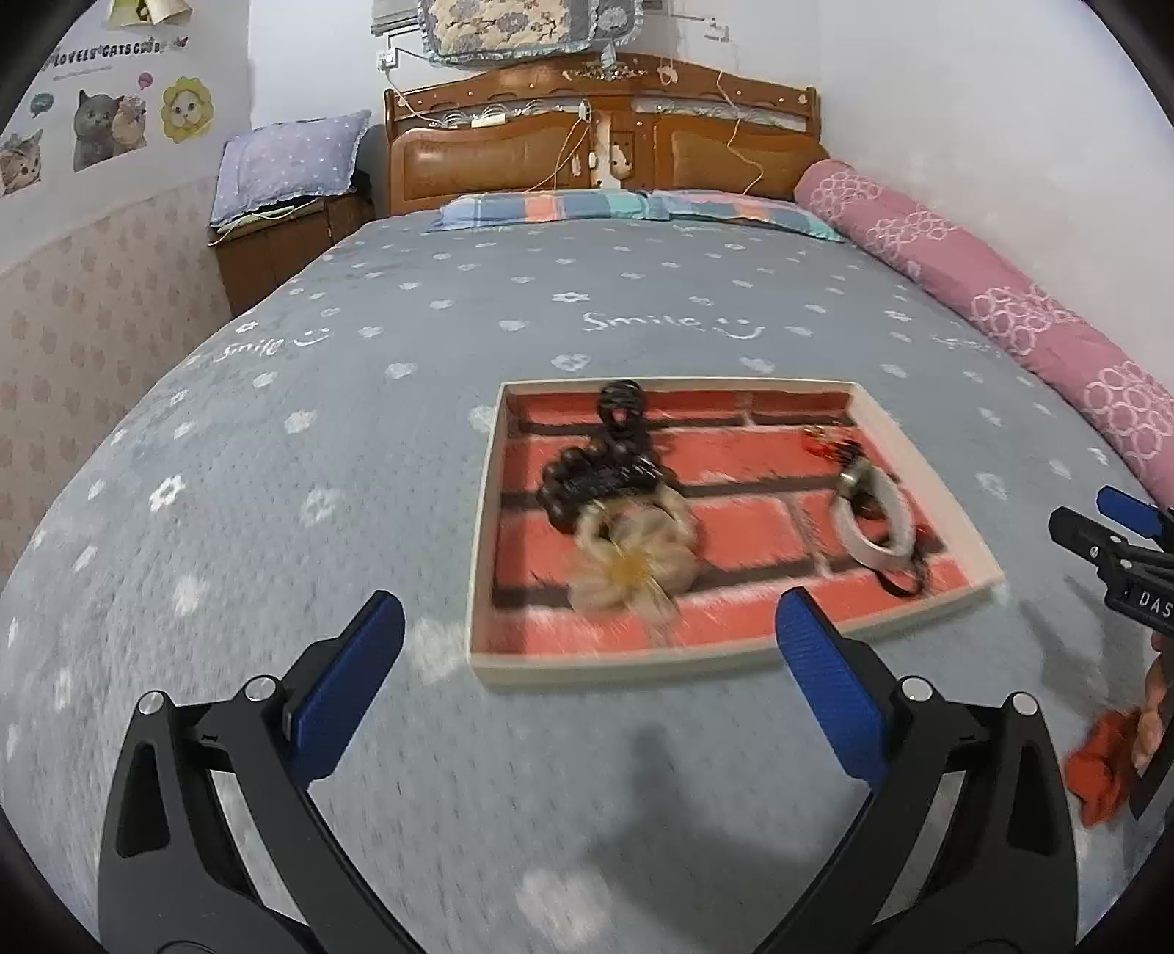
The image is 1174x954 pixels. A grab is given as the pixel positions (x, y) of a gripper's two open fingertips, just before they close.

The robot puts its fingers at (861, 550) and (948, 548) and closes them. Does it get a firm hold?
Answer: No

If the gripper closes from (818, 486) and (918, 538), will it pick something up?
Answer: Yes

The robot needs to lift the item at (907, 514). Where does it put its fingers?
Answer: [[821, 493], [916, 554]]

